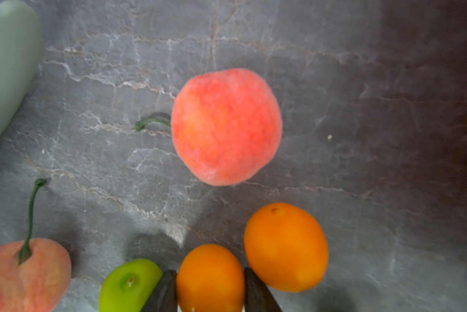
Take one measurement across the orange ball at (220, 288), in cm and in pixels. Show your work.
True size ≈ 3.0 cm
Edge pixels: (176, 288), (245, 288)
Apparent size = 245 − 176 = 69 px
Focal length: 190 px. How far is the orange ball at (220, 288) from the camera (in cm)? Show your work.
Distance = focal length × true size ÷ apparent size = 190 × 3.0 ÷ 69 = 8.3 cm
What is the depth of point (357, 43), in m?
0.086
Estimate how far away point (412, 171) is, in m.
0.089
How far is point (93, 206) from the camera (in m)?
0.110
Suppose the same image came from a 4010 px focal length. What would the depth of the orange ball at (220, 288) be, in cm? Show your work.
Distance = focal length × true size ÷ apparent size = 4010 × 3.0 ÷ 69 = 174.3 cm
